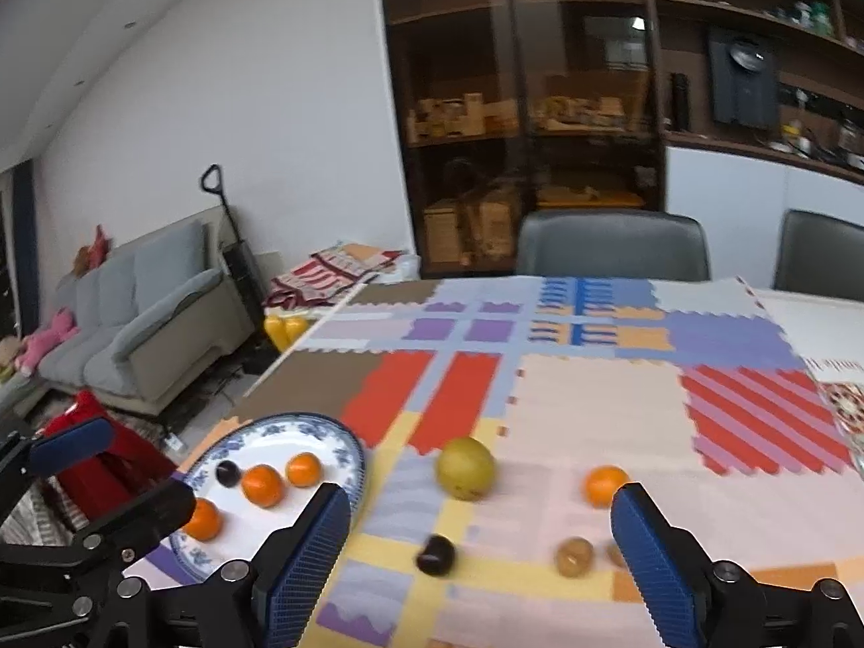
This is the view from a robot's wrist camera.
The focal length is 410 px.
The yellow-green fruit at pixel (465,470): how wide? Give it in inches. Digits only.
2

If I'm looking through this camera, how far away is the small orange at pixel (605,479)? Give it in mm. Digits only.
290

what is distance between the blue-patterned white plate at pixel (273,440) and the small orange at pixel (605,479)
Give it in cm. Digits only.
33

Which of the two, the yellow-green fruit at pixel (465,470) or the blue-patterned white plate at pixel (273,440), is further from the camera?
blue-patterned white plate

